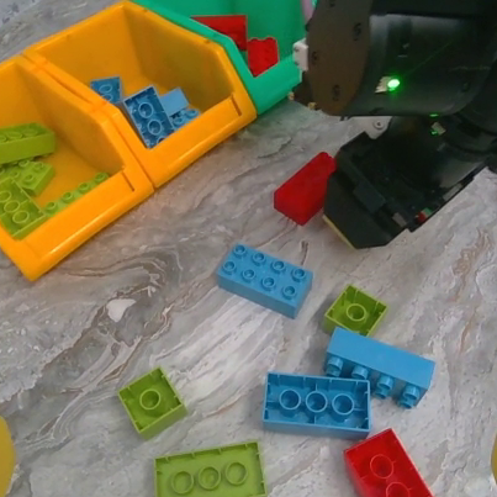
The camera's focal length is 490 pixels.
### Find the true width of the blue brick at pixel 313,406.
0.034 metres

### Give me the longest visible dimension of the blue brick at pixel 313,406.
0.063 metres

### How far would I have to move to get from the green brick at pixel 211,477 to the blue brick at pixel 313,406 in a straight line?
0.075 metres

### please estimate depth for the blue brick at pixel 313,406
0.302 metres

